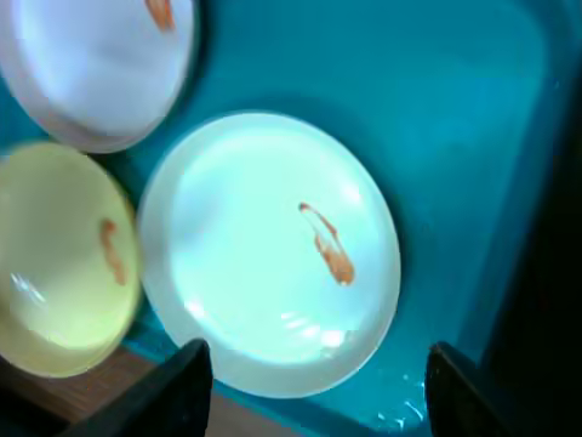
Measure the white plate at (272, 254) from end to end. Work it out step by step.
Physical size ≈ 20.6 cm
Edges: (250, 113), (292, 397)
Size in the image = √((292 - 250)² + (397 - 113)²) = 287 px
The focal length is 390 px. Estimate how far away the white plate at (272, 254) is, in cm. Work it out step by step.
Depth = focal length × physical size / size in the image = 390 × 20.6 / 287 = 28.0 cm
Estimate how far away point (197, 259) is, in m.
0.313
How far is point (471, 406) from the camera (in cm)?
6.8
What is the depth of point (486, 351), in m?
0.242
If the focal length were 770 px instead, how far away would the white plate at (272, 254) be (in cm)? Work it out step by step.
Depth = focal length × physical size / size in the image = 770 × 20.6 / 287 = 55.3 cm
